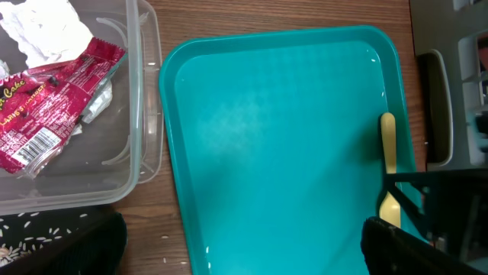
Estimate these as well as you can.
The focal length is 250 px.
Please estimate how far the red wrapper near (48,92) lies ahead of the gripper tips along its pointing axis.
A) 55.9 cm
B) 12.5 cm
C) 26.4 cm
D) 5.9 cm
B) 12.5 cm
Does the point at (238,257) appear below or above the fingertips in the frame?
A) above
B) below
B) below
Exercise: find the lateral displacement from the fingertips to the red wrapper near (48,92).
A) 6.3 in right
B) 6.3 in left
B) 6.3 in left
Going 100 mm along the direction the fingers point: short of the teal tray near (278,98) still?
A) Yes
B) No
A) Yes
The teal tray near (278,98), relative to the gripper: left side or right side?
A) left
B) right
B) right
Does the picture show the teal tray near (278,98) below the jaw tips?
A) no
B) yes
A) no
